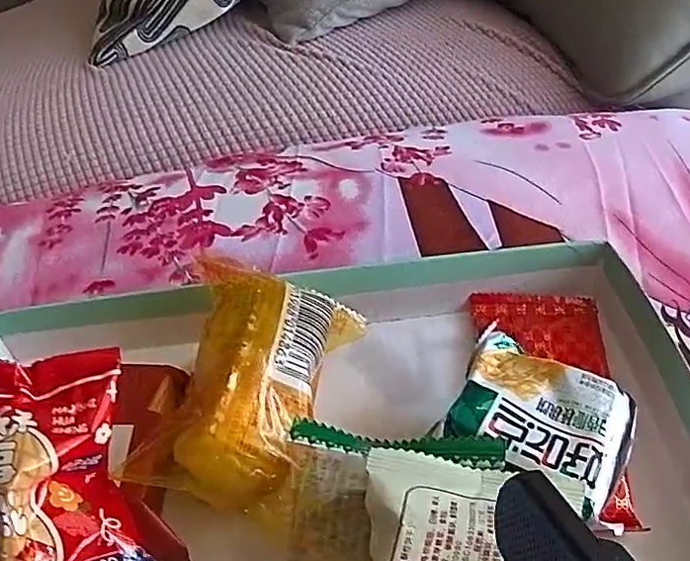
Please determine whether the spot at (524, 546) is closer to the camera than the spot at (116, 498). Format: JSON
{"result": true}
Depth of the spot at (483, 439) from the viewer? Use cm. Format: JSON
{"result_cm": 17.8}
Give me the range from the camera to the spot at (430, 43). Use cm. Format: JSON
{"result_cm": 46.7}
